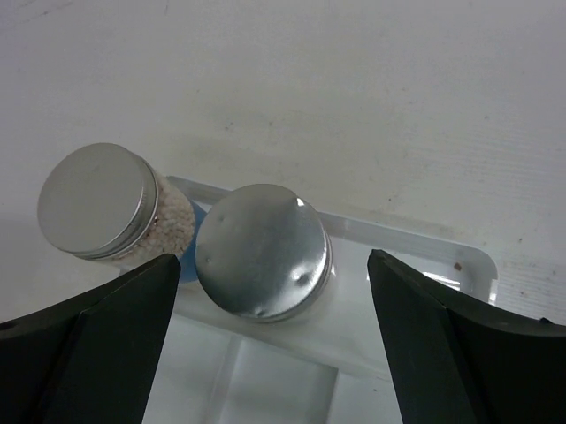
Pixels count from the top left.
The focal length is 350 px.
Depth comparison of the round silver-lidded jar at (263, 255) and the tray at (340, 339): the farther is the tray.
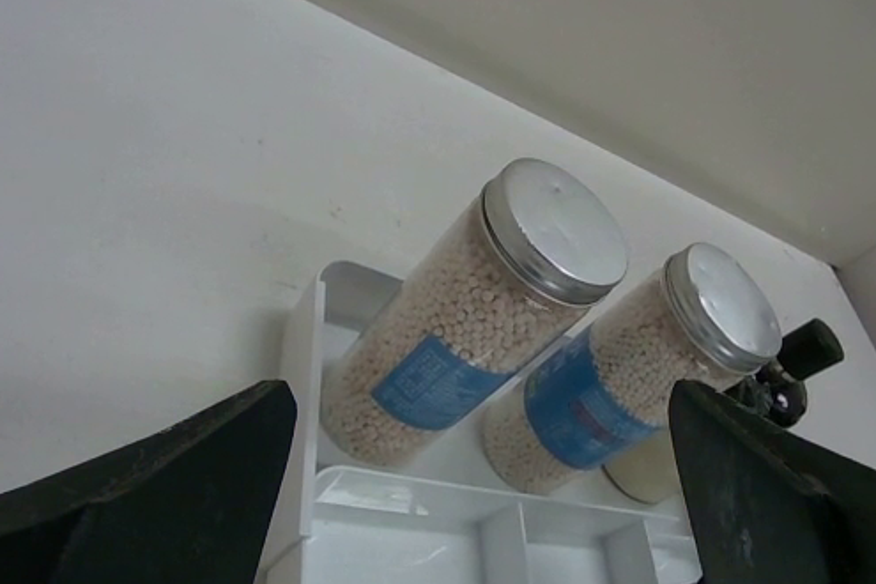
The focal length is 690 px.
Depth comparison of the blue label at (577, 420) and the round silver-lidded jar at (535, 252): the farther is the blue label.
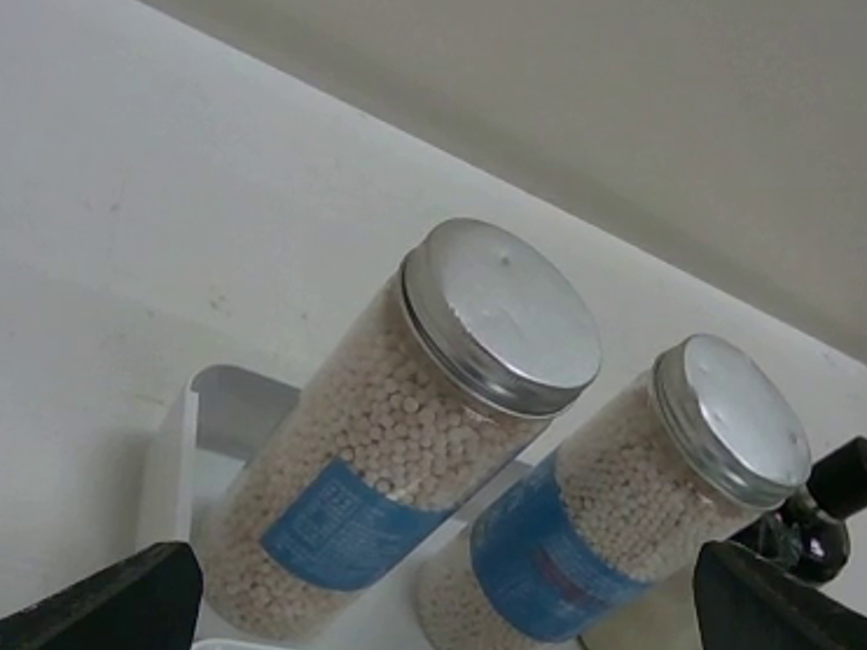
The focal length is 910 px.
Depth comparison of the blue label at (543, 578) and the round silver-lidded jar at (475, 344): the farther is the blue label.
